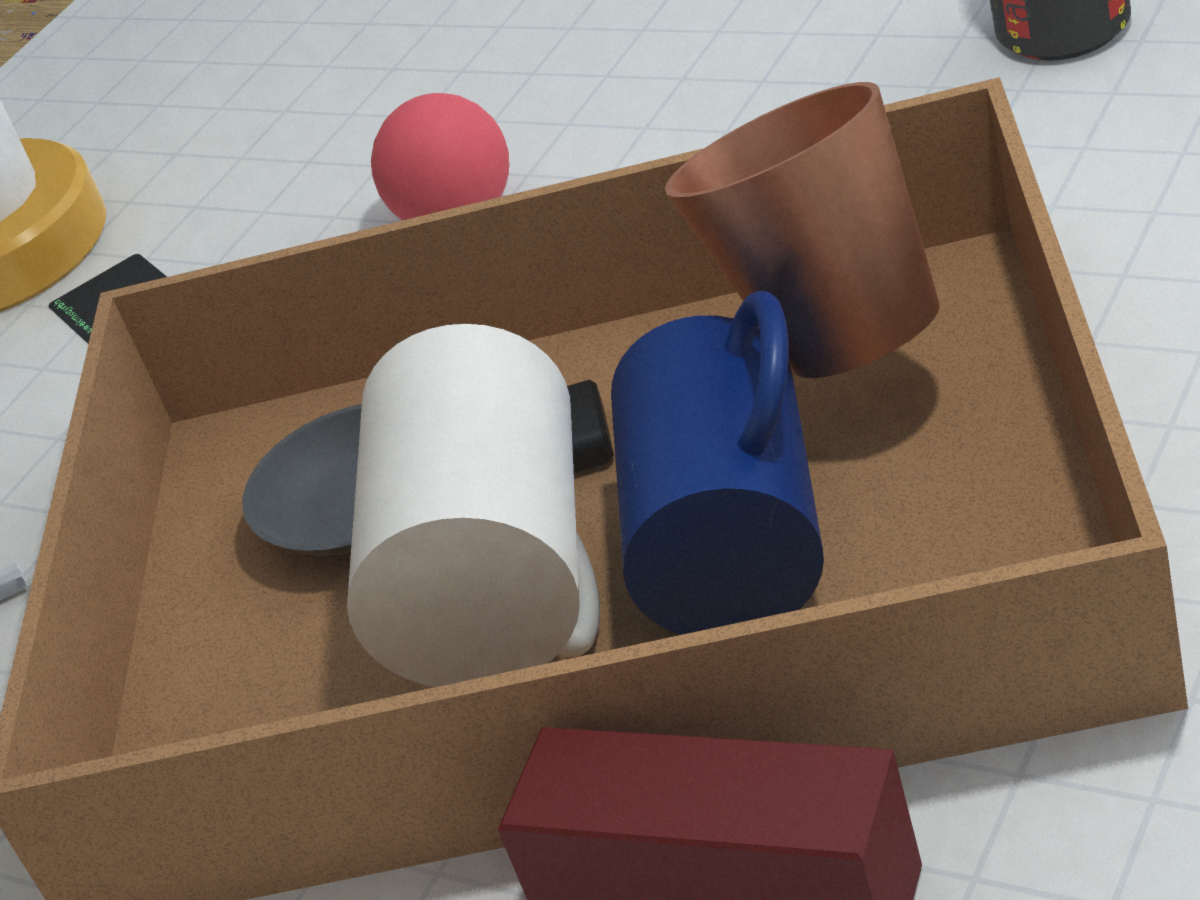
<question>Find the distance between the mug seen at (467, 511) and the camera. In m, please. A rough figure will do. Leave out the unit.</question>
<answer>0.76</answer>
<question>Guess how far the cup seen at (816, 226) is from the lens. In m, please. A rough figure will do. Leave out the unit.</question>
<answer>0.84</answer>
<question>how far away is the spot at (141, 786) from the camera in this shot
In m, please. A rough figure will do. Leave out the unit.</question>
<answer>0.77</answer>
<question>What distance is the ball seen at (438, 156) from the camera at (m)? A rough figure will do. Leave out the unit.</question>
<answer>1.06</answer>
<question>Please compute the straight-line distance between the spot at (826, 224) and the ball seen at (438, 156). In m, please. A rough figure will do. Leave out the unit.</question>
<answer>0.28</answer>
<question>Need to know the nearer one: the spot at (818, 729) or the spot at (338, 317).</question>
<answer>spot at (818, 729)</answer>
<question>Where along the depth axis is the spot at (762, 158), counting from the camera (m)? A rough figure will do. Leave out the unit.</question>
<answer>0.91</answer>
